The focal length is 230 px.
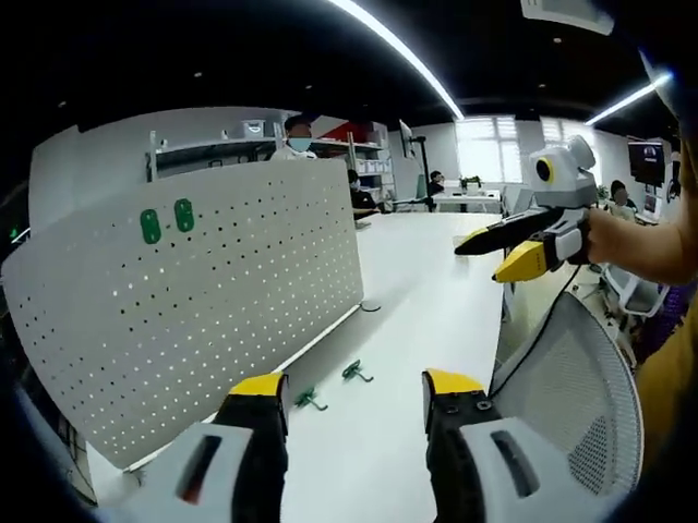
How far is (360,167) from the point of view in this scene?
3.827 metres

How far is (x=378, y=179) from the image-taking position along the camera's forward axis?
454.9cm

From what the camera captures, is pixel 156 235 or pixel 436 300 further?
pixel 436 300

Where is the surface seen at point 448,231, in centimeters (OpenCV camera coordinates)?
(53.8, -19.7, 121.7)

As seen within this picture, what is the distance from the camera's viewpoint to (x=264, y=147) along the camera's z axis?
8.524ft

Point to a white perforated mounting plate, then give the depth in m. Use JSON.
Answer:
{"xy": [218, 294], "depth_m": 0.293}

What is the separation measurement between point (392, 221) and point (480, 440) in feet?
5.626

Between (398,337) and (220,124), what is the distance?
3256 mm

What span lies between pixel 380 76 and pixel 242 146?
2.282m

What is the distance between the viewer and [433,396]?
0.079 m

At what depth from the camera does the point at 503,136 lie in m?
3.982

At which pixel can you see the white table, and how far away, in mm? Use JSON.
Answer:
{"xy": [436, 305], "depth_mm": 538}

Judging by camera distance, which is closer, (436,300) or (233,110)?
(436,300)

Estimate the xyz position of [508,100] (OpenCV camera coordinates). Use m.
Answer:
(3.116, -3.329, 2.905)

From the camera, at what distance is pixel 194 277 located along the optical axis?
26.0cm

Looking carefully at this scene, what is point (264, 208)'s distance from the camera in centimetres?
34.3

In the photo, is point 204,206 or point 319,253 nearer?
point 204,206

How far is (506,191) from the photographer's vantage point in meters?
4.139

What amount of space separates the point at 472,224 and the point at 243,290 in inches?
54.21
